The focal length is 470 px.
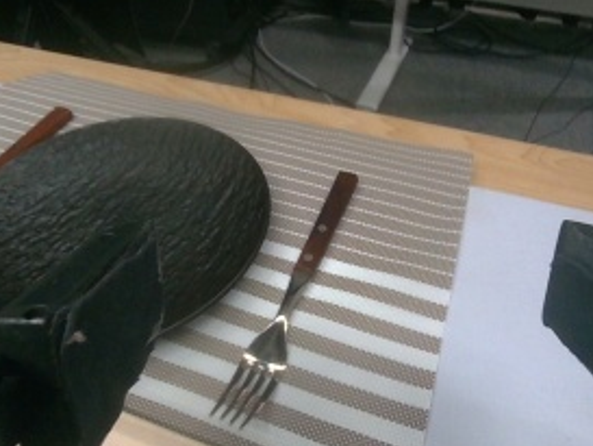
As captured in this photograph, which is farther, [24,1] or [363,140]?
[24,1]

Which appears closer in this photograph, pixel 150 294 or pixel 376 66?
pixel 150 294

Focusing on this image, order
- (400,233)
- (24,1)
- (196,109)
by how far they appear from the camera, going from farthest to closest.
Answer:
1. (24,1)
2. (196,109)
3. (400,233)

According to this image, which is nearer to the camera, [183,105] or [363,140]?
[363,140]

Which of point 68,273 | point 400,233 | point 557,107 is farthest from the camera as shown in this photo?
point 557,107

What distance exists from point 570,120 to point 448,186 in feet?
4.380

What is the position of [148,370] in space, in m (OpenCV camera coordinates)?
(-0.082, 0.082, 0.264)

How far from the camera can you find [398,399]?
24.9cm

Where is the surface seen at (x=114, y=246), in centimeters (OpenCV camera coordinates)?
(-3.1, 0.4, 8.0)

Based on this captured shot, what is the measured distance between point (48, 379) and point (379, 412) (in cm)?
21.3

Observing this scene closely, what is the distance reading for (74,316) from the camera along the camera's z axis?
6.4 cm

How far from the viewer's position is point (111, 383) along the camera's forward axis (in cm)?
7.4

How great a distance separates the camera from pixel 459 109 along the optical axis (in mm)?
1491

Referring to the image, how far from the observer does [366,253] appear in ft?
1.041

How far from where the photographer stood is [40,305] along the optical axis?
0.063 meters

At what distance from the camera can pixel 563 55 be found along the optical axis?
1697 millimetres

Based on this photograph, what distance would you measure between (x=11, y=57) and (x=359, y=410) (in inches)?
21.47

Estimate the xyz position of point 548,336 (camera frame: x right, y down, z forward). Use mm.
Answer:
(147, 66, 272)

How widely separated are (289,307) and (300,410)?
6.2 cm

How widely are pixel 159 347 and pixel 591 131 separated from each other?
5.031ft

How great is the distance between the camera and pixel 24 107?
0.439m

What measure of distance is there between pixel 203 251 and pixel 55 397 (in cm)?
24.2

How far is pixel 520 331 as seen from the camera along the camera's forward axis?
0.275 metres
